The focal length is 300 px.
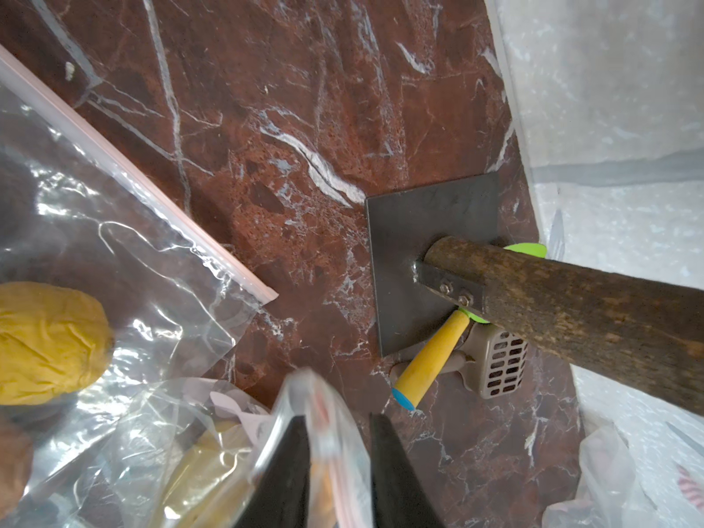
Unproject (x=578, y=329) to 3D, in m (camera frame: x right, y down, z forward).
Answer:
(0.118, 0.032, 0.160)

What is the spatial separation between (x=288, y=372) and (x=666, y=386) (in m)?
0.225

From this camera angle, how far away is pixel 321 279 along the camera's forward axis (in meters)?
0.244

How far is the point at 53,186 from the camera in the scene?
158mm

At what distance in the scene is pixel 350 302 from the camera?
26.1cm

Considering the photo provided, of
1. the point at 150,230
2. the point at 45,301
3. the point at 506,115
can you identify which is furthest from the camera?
the point at 506,115

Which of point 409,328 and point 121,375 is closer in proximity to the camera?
point 121,375

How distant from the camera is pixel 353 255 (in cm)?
25.2

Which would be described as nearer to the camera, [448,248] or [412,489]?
[412,489]

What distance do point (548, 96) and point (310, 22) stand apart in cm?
22.8

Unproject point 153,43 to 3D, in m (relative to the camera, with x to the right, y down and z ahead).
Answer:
(-0.115, -0.120, 0.166)

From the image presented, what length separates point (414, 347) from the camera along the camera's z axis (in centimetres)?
30.3

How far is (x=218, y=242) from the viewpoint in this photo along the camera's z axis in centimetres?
20.3

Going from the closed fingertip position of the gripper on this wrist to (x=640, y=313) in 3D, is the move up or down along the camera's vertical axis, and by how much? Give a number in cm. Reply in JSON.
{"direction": "up", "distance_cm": 2.9}

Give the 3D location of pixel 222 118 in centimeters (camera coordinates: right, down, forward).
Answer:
(-8.5, -8.9, 18.9)

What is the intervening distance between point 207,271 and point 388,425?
16.6 cm

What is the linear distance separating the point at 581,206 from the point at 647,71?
4.90 inches

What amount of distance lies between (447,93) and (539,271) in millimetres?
160

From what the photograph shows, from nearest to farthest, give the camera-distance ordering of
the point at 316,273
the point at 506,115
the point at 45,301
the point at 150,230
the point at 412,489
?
the point at 412,489
the point at 45,301
the point at 150,230
the point at 316,273
the point at 506,115

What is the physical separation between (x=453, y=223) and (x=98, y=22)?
281 mm

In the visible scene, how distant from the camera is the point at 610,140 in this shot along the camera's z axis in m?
0.268

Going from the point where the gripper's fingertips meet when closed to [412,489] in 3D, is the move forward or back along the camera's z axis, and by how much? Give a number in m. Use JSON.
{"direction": "back", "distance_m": 0.029}

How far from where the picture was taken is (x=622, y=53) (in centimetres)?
23.0

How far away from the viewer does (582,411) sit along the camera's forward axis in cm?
48.6

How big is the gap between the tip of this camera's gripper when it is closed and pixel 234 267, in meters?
0.145

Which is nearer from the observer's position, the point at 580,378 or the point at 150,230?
the point at 150,230

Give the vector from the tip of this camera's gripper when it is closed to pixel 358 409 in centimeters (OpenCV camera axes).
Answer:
(1.0, 8.4, 19.7)
